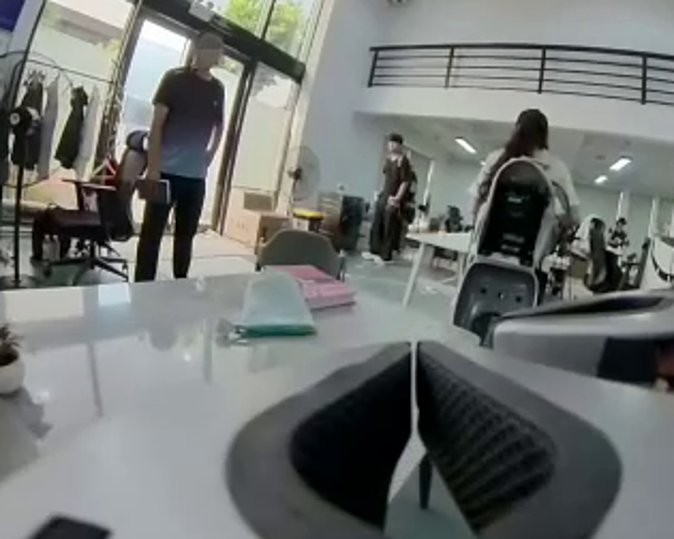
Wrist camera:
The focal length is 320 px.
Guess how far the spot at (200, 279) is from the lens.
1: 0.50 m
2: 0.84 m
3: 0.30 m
2
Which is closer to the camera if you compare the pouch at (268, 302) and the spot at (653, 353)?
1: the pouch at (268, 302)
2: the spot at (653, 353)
2
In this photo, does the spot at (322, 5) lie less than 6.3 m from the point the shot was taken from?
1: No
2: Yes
2
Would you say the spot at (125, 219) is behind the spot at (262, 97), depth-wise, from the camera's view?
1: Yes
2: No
2
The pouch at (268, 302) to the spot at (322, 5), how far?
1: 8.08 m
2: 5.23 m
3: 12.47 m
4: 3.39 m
2
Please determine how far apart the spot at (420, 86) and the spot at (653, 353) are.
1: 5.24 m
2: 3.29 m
1
